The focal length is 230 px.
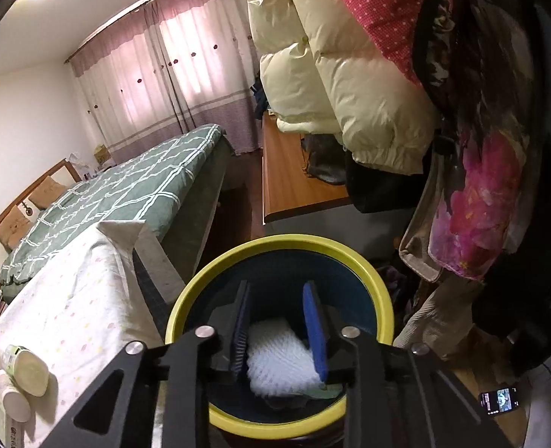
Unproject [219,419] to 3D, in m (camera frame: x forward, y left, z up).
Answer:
(0.134, 0.046, -0.158)

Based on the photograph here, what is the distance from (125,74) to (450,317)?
11.713 feet

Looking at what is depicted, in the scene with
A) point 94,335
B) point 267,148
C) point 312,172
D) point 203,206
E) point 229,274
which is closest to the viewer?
point 94,335

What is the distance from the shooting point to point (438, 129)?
179mm

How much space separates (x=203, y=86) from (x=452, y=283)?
294.7 cm

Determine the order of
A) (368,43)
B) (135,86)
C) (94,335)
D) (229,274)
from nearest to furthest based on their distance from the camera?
(368,43)
(94,335)
(229,274)
(135,86)

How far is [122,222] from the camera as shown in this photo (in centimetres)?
38.7

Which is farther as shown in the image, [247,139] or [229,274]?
[247,139]

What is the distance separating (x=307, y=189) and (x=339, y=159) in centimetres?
12.1

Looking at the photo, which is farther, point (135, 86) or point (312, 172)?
point (135, 86)

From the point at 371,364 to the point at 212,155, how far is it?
5.569 ft

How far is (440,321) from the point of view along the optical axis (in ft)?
0.922

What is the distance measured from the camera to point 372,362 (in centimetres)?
5.9

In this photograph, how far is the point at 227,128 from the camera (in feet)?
8.581

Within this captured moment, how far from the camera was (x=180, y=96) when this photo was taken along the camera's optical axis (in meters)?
2.377

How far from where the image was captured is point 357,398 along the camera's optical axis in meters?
0.047

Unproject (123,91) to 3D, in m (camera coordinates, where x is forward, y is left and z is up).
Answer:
(2.215, 2.014, 1.773)

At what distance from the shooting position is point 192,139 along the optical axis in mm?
1640

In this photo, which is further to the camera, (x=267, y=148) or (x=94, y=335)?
(x=267, y=148)

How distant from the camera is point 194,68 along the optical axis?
2207 mm

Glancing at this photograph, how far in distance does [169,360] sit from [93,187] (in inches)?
95.57

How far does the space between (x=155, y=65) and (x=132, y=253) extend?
9.441 ft

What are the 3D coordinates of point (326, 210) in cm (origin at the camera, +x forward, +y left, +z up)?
(57.4, -12.9, 3.4)
